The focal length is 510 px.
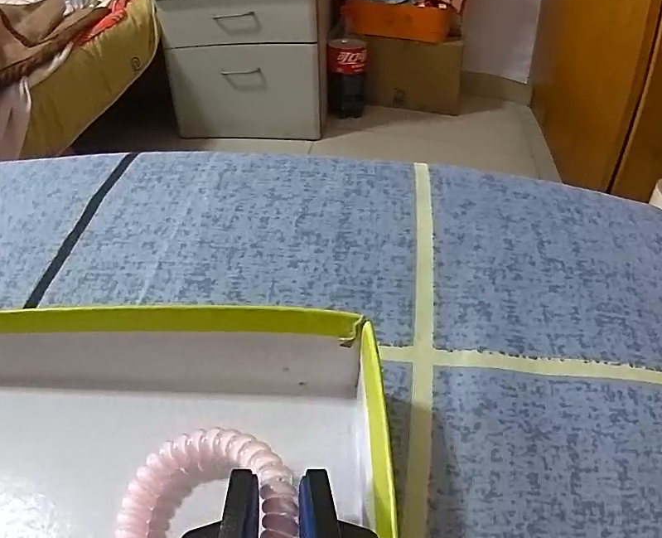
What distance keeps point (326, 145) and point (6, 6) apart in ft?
2.887

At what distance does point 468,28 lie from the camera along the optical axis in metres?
1.450

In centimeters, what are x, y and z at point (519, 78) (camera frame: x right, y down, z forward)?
(62.1, -64.2, 152.3)

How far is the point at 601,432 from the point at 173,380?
0.141 meters

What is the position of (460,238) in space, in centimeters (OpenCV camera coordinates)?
(5.5, -1.4, 21.2)

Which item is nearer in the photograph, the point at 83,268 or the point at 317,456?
the point at 317,456

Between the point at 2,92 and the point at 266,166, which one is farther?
the point at 2,92

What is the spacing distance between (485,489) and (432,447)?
21 millimetres

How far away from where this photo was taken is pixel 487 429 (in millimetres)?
148

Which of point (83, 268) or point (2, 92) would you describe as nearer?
point (83, 268)

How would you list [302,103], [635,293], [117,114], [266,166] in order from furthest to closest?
1. [117,114]
2. [302,103]
3. [266,166]
4. [635,293]

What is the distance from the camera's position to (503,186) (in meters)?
0.242

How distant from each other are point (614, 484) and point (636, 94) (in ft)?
2.795

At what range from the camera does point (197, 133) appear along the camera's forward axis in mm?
1312

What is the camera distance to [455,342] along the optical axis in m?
0.172

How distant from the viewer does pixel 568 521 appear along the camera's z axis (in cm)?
12.4

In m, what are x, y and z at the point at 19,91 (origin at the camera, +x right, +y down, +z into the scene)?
(-0.517, -0.332, 0.727)

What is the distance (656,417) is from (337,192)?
0.163 meters

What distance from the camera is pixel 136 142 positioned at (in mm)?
1302

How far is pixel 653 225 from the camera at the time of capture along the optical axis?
0.229 metres

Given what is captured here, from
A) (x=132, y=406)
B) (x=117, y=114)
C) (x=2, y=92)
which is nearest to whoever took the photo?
(x=132, y=406)

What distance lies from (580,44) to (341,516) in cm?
120.3

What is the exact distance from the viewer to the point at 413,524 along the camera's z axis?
0.126 meters
